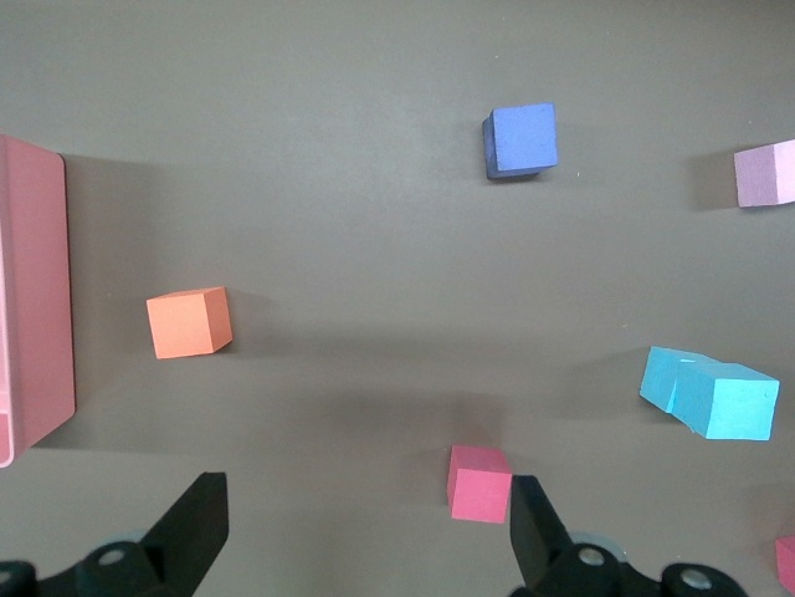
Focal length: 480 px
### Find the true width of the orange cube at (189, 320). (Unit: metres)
0.081

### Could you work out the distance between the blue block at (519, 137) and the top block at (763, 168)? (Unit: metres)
0.253

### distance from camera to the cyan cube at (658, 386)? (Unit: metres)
0.527

